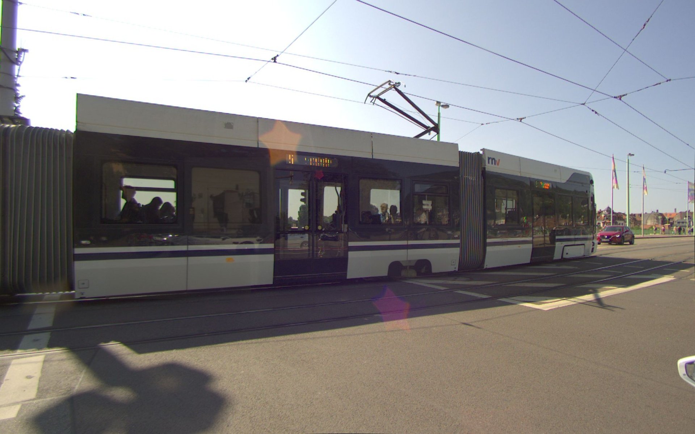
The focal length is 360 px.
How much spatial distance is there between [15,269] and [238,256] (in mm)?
3558

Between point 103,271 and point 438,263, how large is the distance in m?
7.55

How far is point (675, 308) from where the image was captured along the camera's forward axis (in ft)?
19.9

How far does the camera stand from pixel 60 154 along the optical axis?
607cm

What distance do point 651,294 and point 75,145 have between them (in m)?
11.2

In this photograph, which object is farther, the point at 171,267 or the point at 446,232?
the point at 446,232

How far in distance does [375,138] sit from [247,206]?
3.47 metres

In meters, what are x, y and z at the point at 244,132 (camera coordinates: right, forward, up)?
(-2.18, 7.32, 1.71)

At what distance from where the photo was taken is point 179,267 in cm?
677

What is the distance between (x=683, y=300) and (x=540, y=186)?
642cm

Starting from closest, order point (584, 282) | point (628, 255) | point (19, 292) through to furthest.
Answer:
1. point (19, 292)
2. point (584, 282)
3. point (628, 255)

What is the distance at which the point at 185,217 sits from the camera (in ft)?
24.2

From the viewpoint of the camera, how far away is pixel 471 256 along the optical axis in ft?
34.0

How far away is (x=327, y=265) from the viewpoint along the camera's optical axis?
26.7 ft

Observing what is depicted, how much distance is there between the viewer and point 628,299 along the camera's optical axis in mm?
6788

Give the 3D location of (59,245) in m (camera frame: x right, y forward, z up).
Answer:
(-4.97, 6.09, -0.42)

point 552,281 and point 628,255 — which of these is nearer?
point 552,281

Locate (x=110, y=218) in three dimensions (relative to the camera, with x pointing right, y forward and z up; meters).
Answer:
(-4.21, 6.27, 0.01)

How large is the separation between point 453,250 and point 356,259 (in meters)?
3.05

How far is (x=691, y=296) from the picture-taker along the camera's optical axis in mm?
7046

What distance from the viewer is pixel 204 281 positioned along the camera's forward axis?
6.94 m

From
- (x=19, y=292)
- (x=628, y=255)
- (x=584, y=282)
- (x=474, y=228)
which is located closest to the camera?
(x=19, y=292)

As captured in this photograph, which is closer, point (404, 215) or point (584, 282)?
point (584, 282)
